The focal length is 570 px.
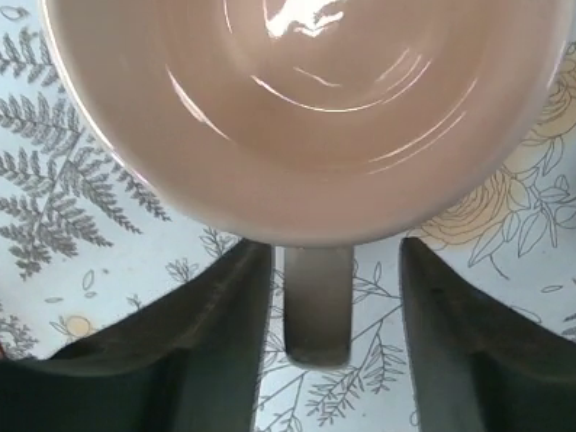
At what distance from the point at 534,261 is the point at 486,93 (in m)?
0.109

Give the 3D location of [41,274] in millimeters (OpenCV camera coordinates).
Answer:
(-93, 22, 227)

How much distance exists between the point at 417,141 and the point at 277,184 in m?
0.030

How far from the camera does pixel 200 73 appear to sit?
0.131m

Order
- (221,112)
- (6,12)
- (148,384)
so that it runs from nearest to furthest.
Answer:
(148,384)
(221,112)
(6,12)

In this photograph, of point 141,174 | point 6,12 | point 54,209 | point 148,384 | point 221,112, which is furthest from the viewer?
point 54,209

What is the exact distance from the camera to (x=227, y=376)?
0.306 ft

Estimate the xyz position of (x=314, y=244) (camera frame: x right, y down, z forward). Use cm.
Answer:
(0.5, 0.5, 10.7)

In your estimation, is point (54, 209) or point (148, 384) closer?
point (148, 384)

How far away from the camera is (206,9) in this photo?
0.132 metres

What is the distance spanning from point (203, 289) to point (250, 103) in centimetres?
4.9

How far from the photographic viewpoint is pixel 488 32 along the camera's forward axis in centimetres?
10.7

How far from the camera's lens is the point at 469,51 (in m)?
0.113

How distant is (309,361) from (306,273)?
2.1 centimetres

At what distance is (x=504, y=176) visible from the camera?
0.183 meters

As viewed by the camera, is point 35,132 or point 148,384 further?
point 35,132

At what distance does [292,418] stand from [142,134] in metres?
0.159

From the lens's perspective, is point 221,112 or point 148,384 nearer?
point 148,384

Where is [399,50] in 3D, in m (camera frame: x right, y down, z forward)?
(0.026, -0.039, 0.130)

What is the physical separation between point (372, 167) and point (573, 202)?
0.337 ft

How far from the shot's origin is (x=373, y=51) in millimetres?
132

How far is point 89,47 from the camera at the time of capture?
10.6 centimetres

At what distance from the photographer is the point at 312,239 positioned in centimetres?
10.7
